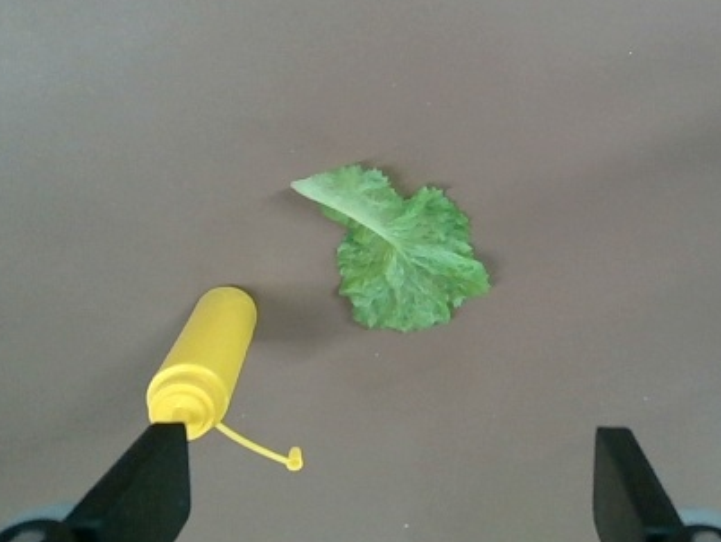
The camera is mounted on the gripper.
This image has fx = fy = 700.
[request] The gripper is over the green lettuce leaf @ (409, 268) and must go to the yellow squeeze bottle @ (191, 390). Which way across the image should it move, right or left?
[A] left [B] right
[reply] [A]
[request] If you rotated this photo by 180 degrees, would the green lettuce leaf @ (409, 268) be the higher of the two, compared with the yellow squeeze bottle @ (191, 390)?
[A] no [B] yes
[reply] [A]
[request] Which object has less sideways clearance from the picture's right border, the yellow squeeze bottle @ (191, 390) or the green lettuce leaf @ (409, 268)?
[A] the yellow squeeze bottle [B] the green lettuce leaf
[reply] [B]
